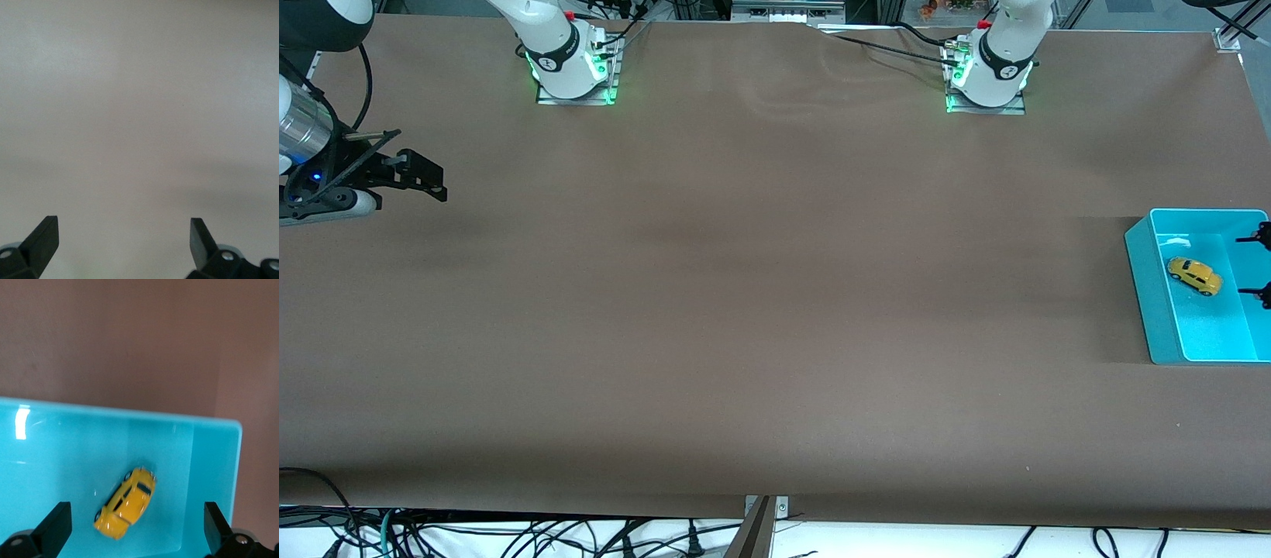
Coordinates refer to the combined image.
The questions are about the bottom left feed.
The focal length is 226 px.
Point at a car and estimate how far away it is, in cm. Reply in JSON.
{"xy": [125, 503], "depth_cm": 29.3}
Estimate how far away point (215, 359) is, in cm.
37.6
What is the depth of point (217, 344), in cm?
37.5
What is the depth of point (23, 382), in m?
0.278
